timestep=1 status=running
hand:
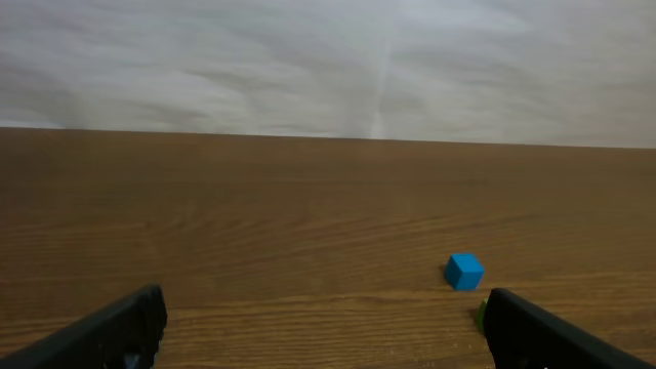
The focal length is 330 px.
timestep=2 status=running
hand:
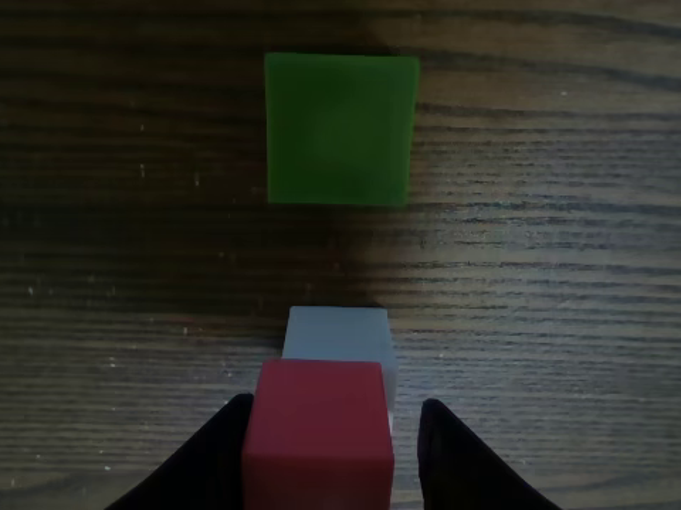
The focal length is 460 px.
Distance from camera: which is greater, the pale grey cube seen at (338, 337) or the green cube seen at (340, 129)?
the pale grey cube

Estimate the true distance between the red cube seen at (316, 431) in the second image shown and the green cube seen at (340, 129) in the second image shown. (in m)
0.054 meters

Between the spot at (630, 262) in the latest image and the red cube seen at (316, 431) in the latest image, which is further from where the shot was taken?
the spot at (630, 262) in the latest image

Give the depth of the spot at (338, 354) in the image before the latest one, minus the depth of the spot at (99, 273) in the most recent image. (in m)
0.153 meters

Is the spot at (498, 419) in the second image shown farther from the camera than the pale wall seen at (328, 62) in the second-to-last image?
nope

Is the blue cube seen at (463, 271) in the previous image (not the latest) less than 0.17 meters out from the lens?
nope

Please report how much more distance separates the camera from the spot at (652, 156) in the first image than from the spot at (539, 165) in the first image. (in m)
0.138 meters

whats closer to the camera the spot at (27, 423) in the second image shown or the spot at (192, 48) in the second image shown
the spot at (192, 48) in the second image shown

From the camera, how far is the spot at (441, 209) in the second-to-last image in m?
0.481 meters

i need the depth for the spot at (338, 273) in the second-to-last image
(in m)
0.351 meters

